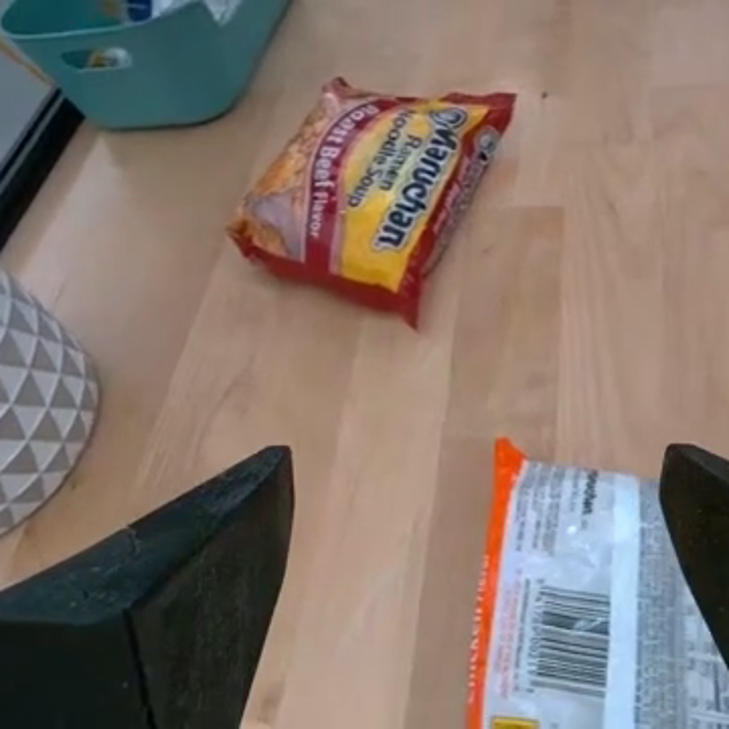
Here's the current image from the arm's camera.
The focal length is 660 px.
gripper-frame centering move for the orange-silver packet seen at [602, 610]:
4.4 centimetres right, then 8.1 centimetres down
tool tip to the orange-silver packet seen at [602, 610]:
11.3 centimetres
